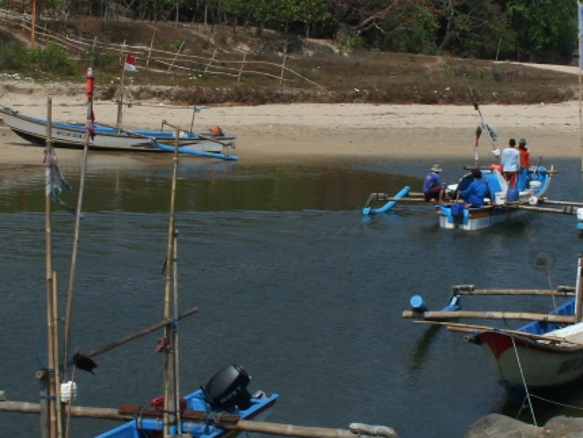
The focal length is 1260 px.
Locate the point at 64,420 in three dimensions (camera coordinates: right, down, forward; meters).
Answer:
(-2.11, 1.88, 11.92)

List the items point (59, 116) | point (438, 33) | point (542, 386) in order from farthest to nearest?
point (438, 33) → point (59, 116) → point (542, 386)

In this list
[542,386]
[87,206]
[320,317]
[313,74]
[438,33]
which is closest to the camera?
[542,386]

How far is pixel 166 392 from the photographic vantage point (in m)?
13.2

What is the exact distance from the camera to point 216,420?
538 inches

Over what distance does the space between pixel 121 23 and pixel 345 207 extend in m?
26.1

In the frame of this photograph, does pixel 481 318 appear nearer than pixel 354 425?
No

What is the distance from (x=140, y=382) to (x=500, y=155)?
17.8 metres

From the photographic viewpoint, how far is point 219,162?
37.8 m

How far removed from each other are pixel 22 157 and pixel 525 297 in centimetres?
1815

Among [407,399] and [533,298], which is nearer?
[407,399]

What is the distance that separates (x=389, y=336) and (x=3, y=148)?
65.1ft

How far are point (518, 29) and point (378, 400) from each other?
182 feet

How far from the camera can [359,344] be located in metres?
19.4

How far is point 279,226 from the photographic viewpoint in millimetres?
28737

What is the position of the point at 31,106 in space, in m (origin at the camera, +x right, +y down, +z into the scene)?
(-8.28, -3.59, 41.00)

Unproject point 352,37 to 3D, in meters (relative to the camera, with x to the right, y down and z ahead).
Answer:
(2.92, -8.63, 59.71)

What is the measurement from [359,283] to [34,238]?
714 cm

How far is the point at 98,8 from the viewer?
58.1m

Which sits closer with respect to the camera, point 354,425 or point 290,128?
point 354,425

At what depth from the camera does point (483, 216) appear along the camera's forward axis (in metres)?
30.6

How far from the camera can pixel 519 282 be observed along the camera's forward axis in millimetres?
24268

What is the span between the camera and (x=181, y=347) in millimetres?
18917
